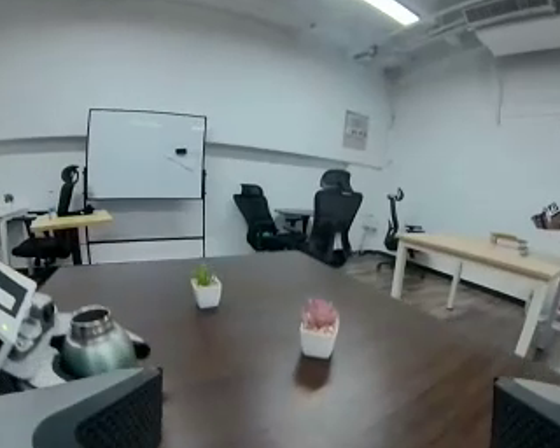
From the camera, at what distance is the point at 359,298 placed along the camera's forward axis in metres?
0.589

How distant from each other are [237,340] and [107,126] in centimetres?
299.1

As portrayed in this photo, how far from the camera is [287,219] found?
3314 mm

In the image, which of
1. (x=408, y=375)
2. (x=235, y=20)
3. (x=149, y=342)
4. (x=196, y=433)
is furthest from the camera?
(x=235, y=20)

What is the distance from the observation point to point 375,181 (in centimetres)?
422.9

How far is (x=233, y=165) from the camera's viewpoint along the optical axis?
3.309 m

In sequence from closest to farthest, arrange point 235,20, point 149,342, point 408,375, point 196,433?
point 196,433
point 408,375
point 149,342
point 235,20

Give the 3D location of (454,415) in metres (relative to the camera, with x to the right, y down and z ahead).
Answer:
(0.198, 0.223, 0.218)

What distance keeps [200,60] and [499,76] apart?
3596mm

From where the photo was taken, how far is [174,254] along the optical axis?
3.137 m

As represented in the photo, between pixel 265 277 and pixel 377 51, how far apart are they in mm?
3933

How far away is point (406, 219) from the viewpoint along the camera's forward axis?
3793 mm

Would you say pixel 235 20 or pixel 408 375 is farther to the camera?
pixel 235 20

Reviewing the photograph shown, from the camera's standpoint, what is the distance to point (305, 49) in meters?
3.377

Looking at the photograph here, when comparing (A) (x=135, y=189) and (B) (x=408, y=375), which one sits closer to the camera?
(B) (x=408, y=375)

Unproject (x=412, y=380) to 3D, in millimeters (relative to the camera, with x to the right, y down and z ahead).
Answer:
(174, 212, 290)

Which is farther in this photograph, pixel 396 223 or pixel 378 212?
pixel 378 212

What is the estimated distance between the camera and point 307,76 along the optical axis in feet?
11.346

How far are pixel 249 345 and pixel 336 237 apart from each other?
6.745ft

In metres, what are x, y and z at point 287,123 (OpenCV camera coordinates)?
(0.084, -1.346, 3.474)

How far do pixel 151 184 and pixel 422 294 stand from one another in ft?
10.518

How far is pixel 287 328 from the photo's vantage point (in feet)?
1.464

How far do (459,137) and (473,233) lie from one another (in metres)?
1.307
